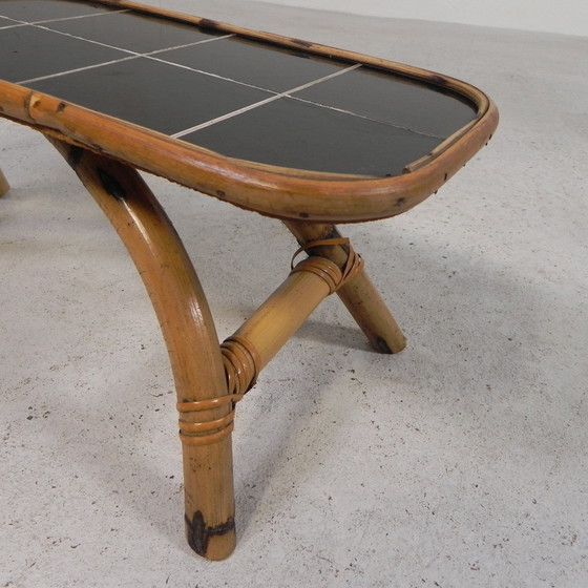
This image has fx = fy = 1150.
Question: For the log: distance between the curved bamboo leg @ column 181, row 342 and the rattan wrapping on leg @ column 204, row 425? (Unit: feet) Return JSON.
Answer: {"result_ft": 0.3}

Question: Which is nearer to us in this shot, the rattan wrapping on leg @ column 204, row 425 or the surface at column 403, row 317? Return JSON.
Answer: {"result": "rattan wrapping on leg @ column 204, row 425"}

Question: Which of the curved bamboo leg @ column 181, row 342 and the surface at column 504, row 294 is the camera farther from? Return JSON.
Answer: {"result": "surface at column 504, row 294"}

